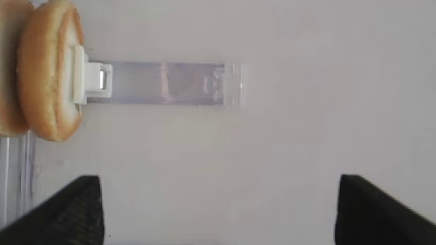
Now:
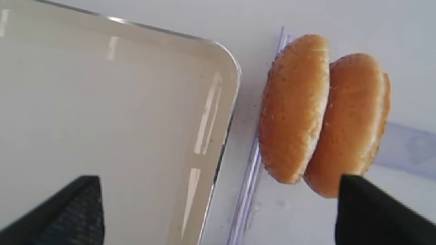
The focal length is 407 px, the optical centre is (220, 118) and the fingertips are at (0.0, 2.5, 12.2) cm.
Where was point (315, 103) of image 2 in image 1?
out of view
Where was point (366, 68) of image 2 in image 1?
[44, 11]
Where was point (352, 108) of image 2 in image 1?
[27, 49]
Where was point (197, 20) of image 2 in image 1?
out of view
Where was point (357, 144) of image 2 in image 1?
[35, 81]
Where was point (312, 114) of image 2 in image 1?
out of view
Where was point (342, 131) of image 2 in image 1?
[23, 73]
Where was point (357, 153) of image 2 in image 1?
[38, 89]
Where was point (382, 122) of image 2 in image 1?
[58, 56]
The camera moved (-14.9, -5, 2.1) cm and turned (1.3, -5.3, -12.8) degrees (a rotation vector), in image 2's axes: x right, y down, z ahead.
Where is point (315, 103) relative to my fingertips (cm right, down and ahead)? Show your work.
In image 1: out of view, so can't triangulate
Depth by eye ≈ 20.8 cm
Right of the camera = (x - centre x) · depth / focal length = (315 - 220) · 20.8 / 407 = 4.9 cm
Down from the camera = (y - centre y) · depth / focal length = (103 - 118) · 20.8 / 407 = -0.8 cm
Offset = (right, down, depth) - fingertips = (4.9, -0.8, 20.8) - (0.0, 2.5, 12.2) = (4.9, -3.3, 8.6) cm
Would the fingertips close on that exact spot? no
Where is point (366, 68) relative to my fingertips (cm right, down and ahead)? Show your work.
In image 1: (44, 11)
Lens distortion: small
With the camera's turn undone = (44, 11) rotated by (-1.3, 5.3, 12.8) degrees = (113, -7)
Disparity in x = 113 - 366 = -253 px
Pixels from centre = 113 - 220 = -107 px
Depth = (focal length · move right - pixels from centre · move ahead) / disparity = (407 · (-14.9) - (-107) · 2.1) / (-253) = (-6064.3 - (-224.7)) / (-253) = -5839.6 / (-253) = 23.1 cm
Right of the camera = (x - centre x) · depth / focal length = (366 - 220) · 23.1 / 407 = 8.3 cm
Down from the camera = (y - centre y) · depth / focal length = (68 - 118) · 23.1 / 407 = -2.8 cm
Offset = (right, down, depth) - fingertips = (8.3, -2.8, 23.1) - (0.0, 2.5, 12.2) = (8.3, -5.3, 10.9) cm
Would the fingertips close on that exact spot? no
